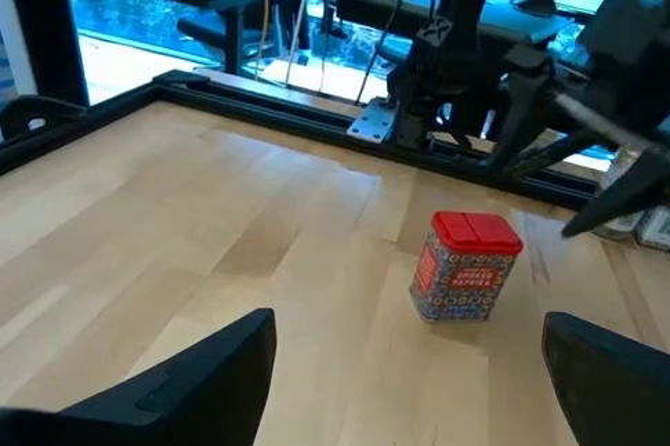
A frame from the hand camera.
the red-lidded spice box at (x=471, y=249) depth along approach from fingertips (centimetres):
21.2
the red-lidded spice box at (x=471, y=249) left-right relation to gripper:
right
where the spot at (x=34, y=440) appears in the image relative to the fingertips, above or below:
below
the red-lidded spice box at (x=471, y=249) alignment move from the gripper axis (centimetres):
right 7.2 and down 5.3
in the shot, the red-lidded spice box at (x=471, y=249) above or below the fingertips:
above
